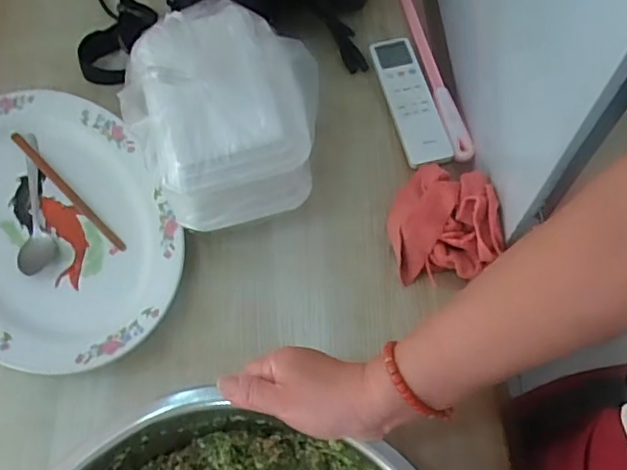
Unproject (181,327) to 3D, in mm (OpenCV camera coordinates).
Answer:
(-130, 92, 558)

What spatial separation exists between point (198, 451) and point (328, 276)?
228 millimetres

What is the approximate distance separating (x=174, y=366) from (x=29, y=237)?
20.7cm

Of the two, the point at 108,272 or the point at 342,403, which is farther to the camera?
the point at 108,272

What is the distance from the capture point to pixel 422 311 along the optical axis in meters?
0.611

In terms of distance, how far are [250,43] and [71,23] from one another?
50.8 cm

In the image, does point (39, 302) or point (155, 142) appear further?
point (39, 302)

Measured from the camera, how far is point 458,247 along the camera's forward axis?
59.5 cm

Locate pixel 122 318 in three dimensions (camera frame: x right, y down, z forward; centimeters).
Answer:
(-18.2, 8.0, 53.4)

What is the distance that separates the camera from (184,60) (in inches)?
19.41

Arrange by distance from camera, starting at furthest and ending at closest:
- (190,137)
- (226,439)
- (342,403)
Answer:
(190,137) > (226,439) > (342,403)

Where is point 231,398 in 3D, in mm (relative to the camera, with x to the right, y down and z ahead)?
(-60, 120, 413)

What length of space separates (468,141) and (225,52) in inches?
11.82

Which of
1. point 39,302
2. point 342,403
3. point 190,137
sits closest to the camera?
point 342,403

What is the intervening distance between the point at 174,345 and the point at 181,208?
0.137 meters

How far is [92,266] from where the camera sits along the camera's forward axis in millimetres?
577

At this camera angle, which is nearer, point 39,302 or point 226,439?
point 226,439

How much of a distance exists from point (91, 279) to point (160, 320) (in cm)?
10.0

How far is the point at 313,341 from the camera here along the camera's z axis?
1.933ft

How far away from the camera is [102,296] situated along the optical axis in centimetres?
55.6

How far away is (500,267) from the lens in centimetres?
34.7

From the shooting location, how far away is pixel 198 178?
48.7 cm

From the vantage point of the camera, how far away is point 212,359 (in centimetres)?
56.0
